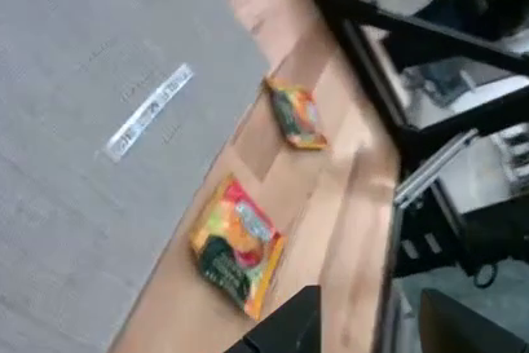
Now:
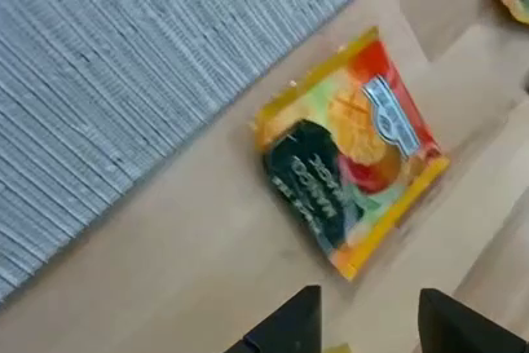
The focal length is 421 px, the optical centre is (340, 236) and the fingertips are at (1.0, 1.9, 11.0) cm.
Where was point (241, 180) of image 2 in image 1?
[188, 277]
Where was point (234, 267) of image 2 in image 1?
[197, 327]
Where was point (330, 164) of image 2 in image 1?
[230, 257]
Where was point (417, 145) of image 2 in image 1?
[268, 233]
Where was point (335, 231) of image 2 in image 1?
[243, 293]
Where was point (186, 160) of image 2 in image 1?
[160, 272]
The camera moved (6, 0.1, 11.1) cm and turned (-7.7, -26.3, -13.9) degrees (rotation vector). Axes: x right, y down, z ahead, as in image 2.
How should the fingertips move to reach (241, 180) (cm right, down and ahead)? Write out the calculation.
Match in image 1: (188, 277)
Lens distortion: small
With the camera's turn undone = (188, 277) rotated by (7.7, 26.3, 13.9) degrees = (388, 206)
Shift in x = 388 - 241 = 147 px
Pixels from centre = 388 - 340 = 48 px
Depth = (focal length * move right - pixels from centre * move ahead) / shift = (421 * 6 - 48 * 11.1) / 147 = (2526 - 532.8) / 147 = 1993.2 / 147 = 13.6 cm
Right of the camera = (x - centre x) * depth / focal length = (241 - 340) * 13.6 / 421 = -3.2 cm
Down from the camera = (y - centre y) * depth / focal length = (180 - 236) * 13.6 / 421 = -1.8 cm
Offset = (right, down, depth) - fingertips = (-3.2, -1.8, 13.6) - (1.0, 1.9, 11.0) = (-4.2, -3.7, 2.6) cm
Between the fingers? no
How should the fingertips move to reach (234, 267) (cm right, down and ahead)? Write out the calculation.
Match in image 1: (197, 327)
Lens distortion: small
With the camera's turn undone = (197, 327) rotated by (7.7, 26.3, 13.9) degrees = (385, 254)
Shift in x = 385 - 234 = 151 px
Pixels from centre = 385 - 340 = 45 px
Depth = (focal length * move right - pixels from centre * move ahead) / shift = (421 * 6 - 45 * 11.1) / 151 = (2526 - 499.5) / 151 = 2026.5 / 151 = 13.4 cm
Right of the camera = (x - centre x) * depth / focal length = (234 - 340) * 13.4 / 421 = -3.4 cm
Down from the camera = (y - centre y) * depth / focal length = (267 - 236) * 13.4 / 421 = 1.0 cm
Offset = (right, down, depth) - fingertips = (-3.4, 1.0, 13.4) - (1.0, 1.9, 11.0) = (-4.4, -0.9, 2.4) cm
Between the fingers? no
